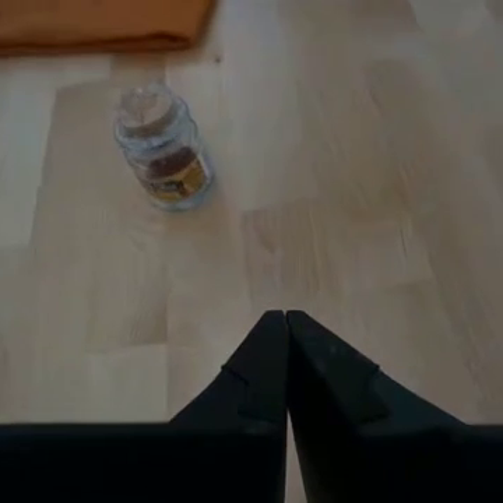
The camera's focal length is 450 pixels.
[request] If the end effector should aim straight at the tan-lidded spice jar seen at column 155, row 127, what in-plane move is needed? Round it. Don't use digits.
[reply] left by five centimetres and up by four centimetres
[request] How far forward along the gripper's pointing direction does the tan-lidded spice jar seen at column 155, row 127 sit relative to the gripper's fingertips? Round it. Don't use digits.
[reply] thirteen centimetres
